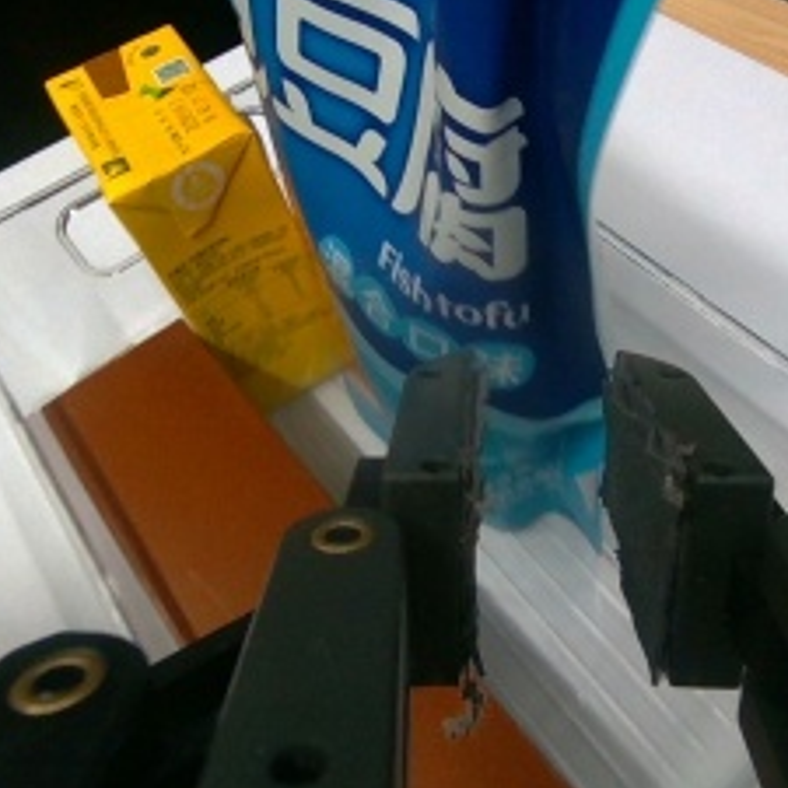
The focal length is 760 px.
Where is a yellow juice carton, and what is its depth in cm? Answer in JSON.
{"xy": [201, 211], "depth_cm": 20.2}
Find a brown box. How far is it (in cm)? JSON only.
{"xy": [190, 474], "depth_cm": 19.9}
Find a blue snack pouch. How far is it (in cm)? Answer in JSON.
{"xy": [464, 176], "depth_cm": 11.8}
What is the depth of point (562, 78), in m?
0.10
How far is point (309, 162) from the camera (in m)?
0.16
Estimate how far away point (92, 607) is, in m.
0.25
